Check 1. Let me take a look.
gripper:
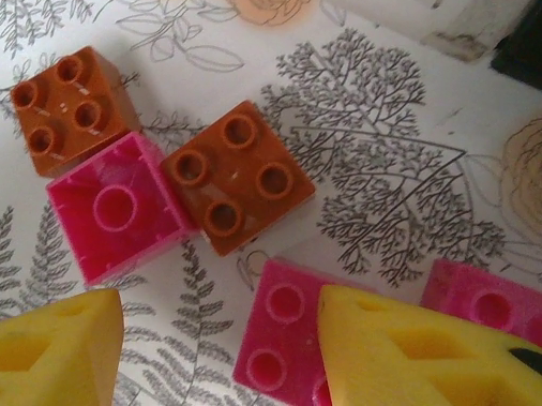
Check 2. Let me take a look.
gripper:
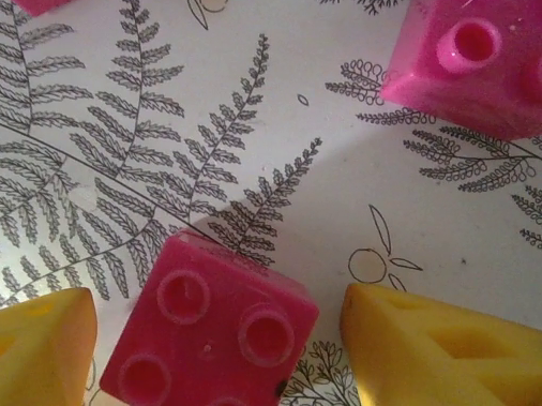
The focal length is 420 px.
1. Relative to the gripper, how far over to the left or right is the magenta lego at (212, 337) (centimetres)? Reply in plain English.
The left-right offset of the magenta lego at (212, 337) with respect to the end effector is 0.2 cm to the left.
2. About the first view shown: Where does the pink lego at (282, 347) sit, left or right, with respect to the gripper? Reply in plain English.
The pink lego at (282, 347) lies to the gripper's right.
